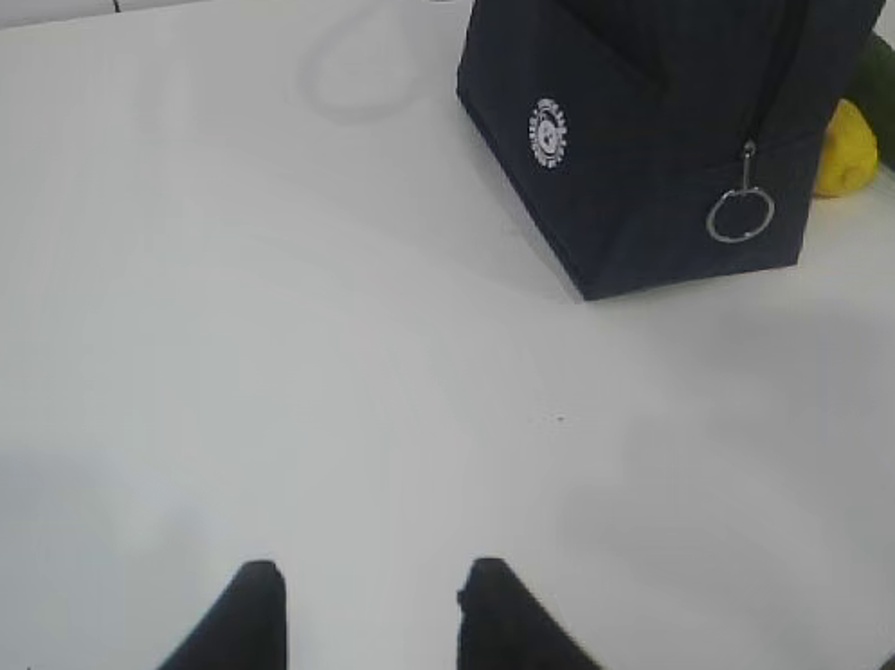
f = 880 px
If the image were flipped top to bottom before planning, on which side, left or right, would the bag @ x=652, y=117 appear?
right

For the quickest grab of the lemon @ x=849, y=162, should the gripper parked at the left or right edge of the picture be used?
right

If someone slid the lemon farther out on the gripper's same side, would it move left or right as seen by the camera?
right

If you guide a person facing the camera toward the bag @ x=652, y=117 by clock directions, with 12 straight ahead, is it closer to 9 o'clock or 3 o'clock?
9 o'clock

